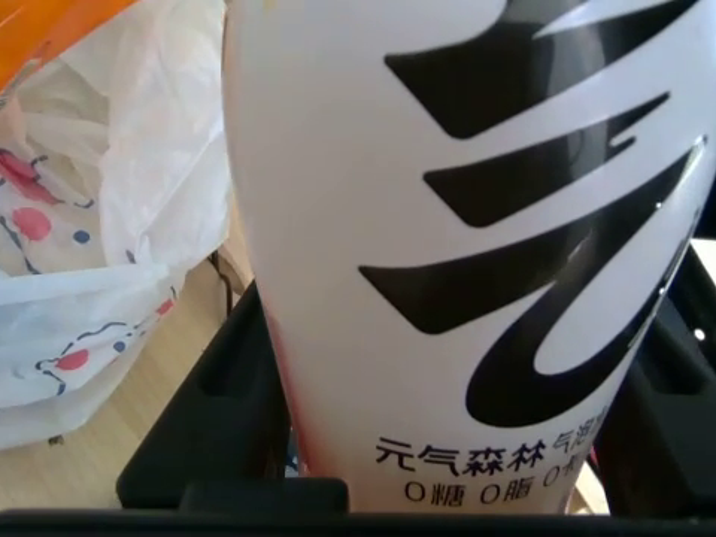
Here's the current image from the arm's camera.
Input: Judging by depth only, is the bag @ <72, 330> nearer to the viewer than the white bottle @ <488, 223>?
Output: no
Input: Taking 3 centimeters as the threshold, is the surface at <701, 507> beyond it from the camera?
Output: yes
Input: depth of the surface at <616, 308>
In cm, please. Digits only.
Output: 6.1
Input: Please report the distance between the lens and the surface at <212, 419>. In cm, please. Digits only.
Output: 7.6
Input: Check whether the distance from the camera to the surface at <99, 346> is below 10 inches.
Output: yes
